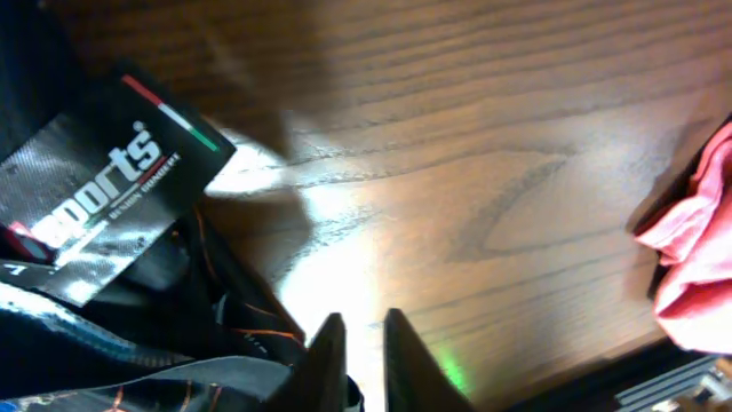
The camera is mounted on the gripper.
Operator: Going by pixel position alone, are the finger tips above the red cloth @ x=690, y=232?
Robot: No.
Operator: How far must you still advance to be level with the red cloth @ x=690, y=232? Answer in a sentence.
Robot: Projected onto the approach axis, the distance from the fingertips to the red cloth @ x=690, y=232 comes to 9.5 cm.
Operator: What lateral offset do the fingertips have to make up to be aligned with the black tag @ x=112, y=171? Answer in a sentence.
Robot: Compared with the fingertips, the black tag @ x=112, y=171 sits off to the side by 5.1 cm left.
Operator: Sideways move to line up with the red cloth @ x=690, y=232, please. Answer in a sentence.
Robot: The lateral move that lines the hand up with the red cloth @ x=690, y=232 is 16.7 cm right.
